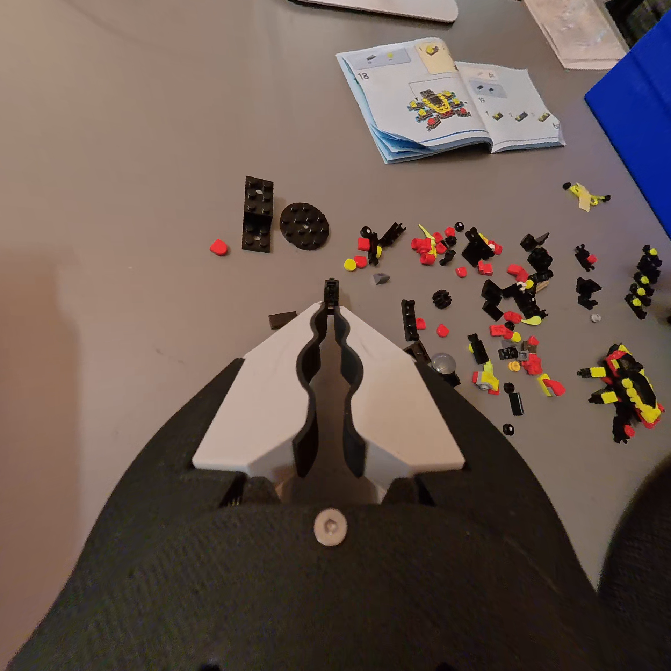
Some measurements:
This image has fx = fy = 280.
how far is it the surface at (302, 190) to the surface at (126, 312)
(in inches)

It's about 5.1 inches.

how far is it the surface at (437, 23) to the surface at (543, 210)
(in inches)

It's about 8.9 inches.

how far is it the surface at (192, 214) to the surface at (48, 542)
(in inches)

It's about 6.3 inches.

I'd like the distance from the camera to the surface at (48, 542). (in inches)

Around 4.3 inches.

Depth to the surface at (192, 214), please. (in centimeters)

Roughly 16.0 centimeters from the viewpoint.

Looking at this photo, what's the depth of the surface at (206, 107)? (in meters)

Approximately 0.178 meters.

